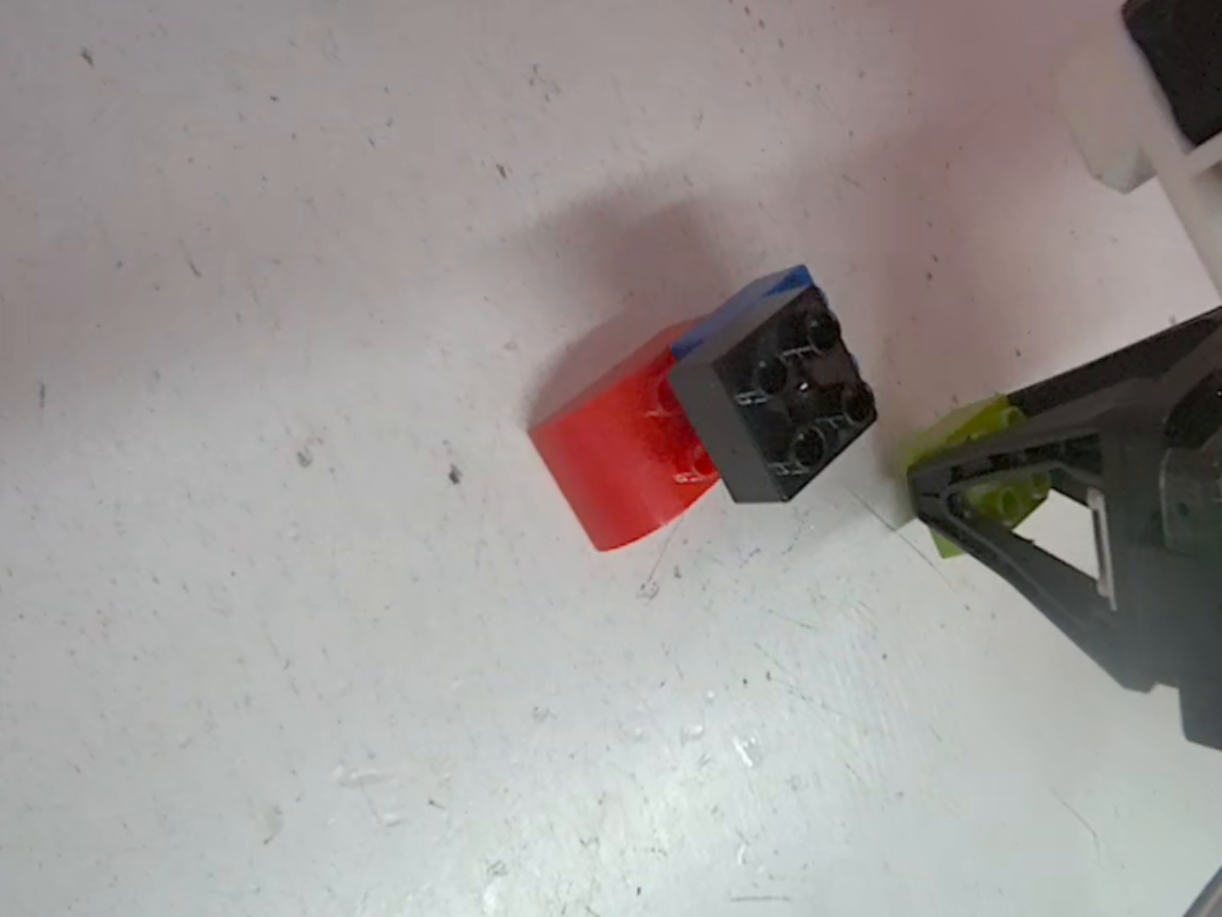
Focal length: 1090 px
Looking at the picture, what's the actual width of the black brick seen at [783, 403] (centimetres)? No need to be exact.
Around 4 cm

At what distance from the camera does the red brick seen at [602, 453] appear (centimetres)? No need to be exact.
Around 24 cm

